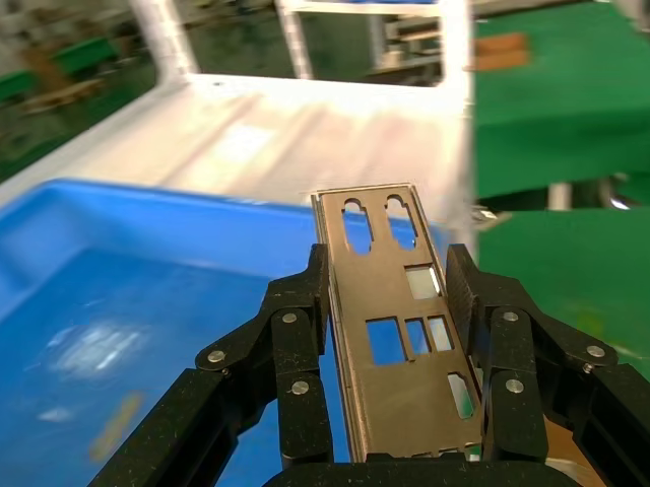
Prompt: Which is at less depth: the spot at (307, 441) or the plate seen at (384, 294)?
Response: spot at (307, 441)

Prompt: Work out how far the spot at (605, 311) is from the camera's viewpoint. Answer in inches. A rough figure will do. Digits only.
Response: 23

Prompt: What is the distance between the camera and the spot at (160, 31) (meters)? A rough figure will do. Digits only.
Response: 0.61

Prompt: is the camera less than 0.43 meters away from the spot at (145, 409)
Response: Yes.

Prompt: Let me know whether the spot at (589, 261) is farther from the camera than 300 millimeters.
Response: Yes.

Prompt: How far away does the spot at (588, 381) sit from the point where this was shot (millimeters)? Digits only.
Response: 95

